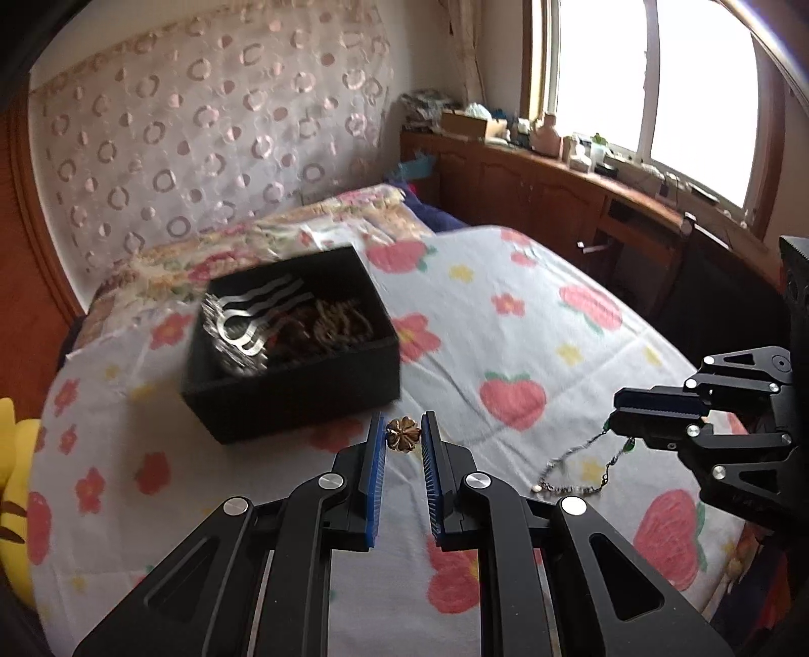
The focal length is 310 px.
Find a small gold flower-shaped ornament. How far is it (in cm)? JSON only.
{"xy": [403, 433], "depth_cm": 12.4}
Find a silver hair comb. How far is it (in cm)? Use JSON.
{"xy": [242, 316], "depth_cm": 21.2}
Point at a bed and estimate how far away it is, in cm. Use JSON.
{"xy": [505, 314], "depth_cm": 27.3}
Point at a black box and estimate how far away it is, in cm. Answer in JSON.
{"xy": [283, 400], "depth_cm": 16.2}
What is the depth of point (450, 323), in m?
0.262
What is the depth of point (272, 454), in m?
0.173
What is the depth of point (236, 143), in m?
1.341
